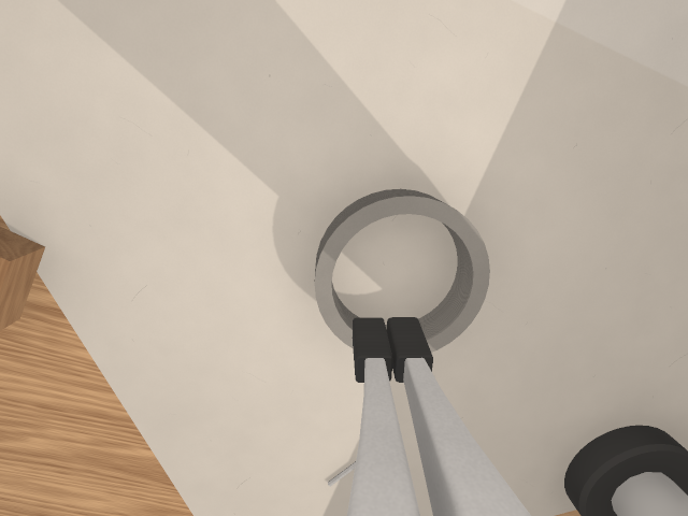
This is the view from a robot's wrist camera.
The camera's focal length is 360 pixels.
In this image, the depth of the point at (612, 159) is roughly 201 mm.
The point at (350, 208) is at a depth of 192 mm.
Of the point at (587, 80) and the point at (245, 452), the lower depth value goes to the point at (587, 80).
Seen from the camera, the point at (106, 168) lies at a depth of 187 mm.
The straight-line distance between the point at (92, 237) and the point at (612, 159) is 290 mm.
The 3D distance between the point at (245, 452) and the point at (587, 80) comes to 307 mm.
